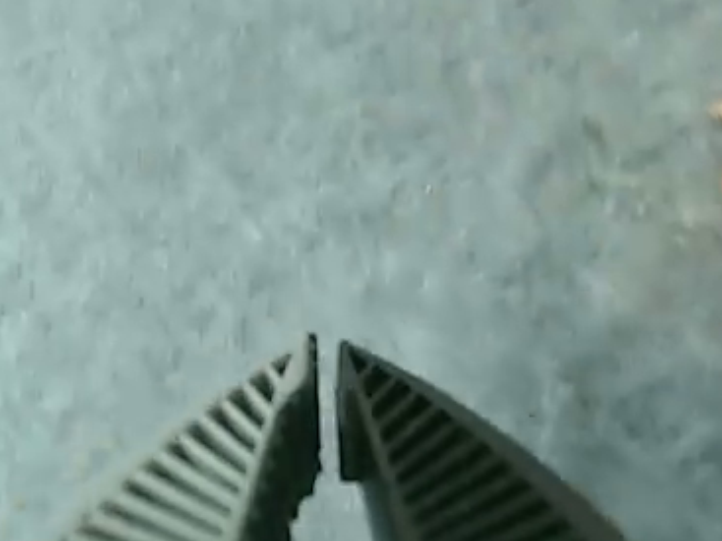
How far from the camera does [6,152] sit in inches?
10.55

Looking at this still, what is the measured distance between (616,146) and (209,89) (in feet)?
0.38

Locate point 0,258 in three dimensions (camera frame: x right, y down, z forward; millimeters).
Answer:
(-99, -4, 251)

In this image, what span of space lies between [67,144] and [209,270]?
0.224 feet

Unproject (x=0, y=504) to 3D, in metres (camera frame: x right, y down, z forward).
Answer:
(-0.085, 0.055, 0.220)

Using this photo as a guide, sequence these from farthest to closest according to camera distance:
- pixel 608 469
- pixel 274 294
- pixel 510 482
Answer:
pixel 274 294
pixel 608 469
pixel 510 482

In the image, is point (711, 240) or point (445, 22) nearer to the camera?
point (711, 240)

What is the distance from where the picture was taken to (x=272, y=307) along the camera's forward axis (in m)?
0.22

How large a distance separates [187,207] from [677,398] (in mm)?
132

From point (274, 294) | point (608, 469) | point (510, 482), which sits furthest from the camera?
point (274, 294)

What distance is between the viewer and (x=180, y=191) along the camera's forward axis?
245 mm

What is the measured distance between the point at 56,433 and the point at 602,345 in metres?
0.13

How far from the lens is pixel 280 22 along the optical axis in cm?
26.1

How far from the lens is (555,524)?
3.55 inches

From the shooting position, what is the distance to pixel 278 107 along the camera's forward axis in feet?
0.81

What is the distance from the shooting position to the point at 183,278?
232 mm

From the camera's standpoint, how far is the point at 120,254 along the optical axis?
9.49 inches

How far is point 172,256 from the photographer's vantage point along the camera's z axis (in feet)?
0.77

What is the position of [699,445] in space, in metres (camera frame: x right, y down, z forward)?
(0.068, 0.035, 0.184)

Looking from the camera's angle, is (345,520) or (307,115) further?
(307,115)

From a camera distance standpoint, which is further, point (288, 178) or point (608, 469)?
point (288, 178)

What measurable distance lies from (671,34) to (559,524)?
16.6 centimetres

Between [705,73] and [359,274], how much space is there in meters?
0.10
